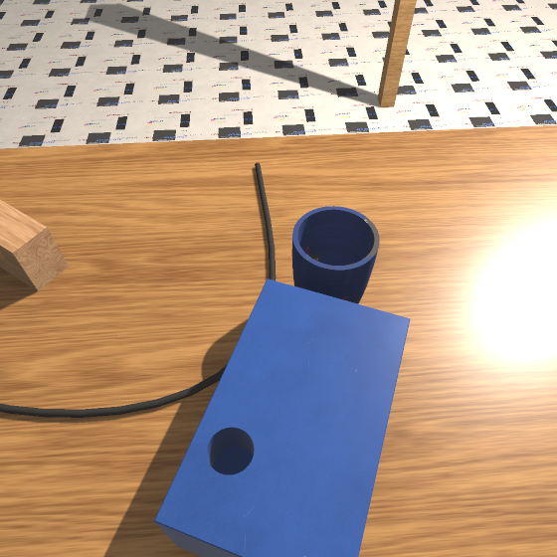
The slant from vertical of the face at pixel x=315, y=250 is 5°.
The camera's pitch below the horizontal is 52°.
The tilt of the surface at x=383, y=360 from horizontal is 0°.
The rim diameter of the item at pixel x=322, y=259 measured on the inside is 2 inches.
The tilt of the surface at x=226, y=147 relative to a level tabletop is 0°.
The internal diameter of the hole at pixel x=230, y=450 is 1 inch.
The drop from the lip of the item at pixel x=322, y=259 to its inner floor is 3 inches.
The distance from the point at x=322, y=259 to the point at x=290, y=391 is 6 inches.
